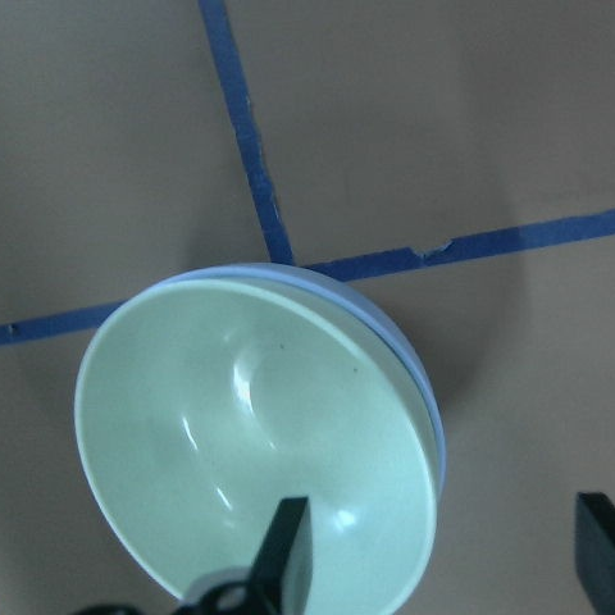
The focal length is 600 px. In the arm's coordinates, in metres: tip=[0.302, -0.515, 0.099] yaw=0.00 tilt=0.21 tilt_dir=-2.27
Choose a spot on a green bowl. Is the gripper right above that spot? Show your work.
Green bowl: pixel (233, 396)
Going straight down, the gripper lands at: (456, 377)
Error right in the image ~ -0.098 m
Error up in the image ~ -0.008 m
Image right, in the arm's axes = (cos(yaw), sin(yaw)) = (cos(0.00), sin(0.00)) = (1.000, 0.000)
Image up, in the arm's axes = (-sin(yaw), cos(yaw)) = (0.000, 1.000)
Move = error right * image right + error up * image up = -0.098 * (1.000, 0.000) + (-0.008) * (0.000, 1.000) = (-0.098, -0.008) m
New position = tip + move = (0.302, -0.515) + (-0.098, -0.008) = (0.204, -0.523) m
Distance to move = sqrt((-0.098)**2 + (-0.008)**2) = 0.098 m
Lined up (within 0.02 m)? 0.098 >= 0.02, so no
